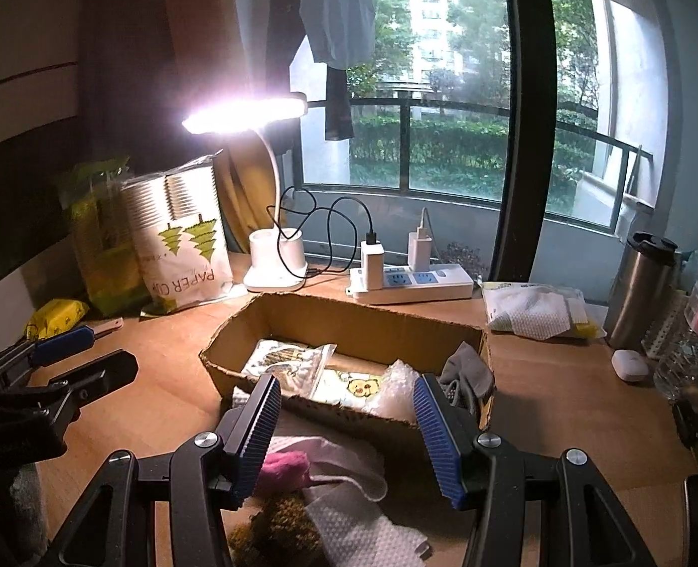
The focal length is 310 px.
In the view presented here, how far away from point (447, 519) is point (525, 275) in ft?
1.52

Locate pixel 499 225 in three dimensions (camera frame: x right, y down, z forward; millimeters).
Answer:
(288, -114, 536)

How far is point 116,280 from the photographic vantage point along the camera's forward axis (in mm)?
401

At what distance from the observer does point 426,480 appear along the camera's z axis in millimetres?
216

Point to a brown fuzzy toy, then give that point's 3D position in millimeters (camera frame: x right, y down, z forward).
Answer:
(276, 528), at (-46, 157, 148)

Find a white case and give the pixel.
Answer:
[629, 365]

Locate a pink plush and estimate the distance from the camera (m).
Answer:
(283, 464), 0.174 m

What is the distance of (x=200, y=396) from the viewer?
298 millimetres

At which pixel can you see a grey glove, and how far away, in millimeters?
(466, 367), 257 millimeters

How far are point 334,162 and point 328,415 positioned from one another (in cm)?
51.3

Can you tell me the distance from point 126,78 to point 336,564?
0.74 metres

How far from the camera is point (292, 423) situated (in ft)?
0.73

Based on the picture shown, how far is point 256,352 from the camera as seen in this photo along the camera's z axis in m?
0.31

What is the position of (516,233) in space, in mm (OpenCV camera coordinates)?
(297, -91, 487)

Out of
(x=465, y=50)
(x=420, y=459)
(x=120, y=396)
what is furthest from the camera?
(x=465, y=50)

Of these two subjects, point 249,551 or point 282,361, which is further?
point 282,361

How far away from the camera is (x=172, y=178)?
36.3 centimetres

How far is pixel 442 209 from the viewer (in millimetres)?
574

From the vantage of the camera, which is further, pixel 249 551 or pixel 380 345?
pixel 380 345

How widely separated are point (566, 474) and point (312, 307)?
1.021ft

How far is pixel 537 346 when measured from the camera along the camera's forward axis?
35.2cm

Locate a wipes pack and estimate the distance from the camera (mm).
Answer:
(537,312), 363 mm

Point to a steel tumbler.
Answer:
[642,292]
